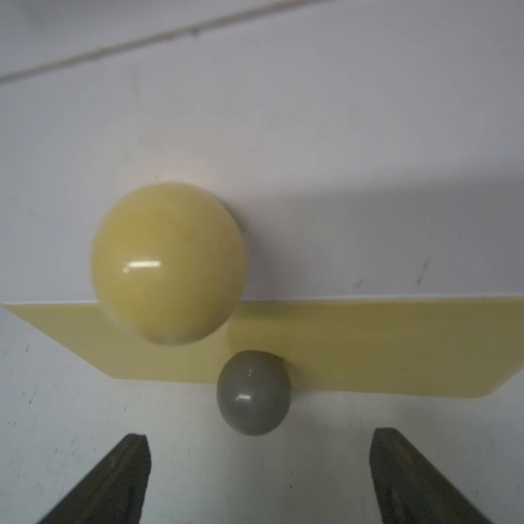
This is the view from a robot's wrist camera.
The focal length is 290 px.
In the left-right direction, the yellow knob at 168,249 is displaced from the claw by 1.7 centimeters to the left.
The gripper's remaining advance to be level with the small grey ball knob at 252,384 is 1.3 centimeters.
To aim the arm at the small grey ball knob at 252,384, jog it 0.1 centimeters to the left and 1.0 centimeters up.
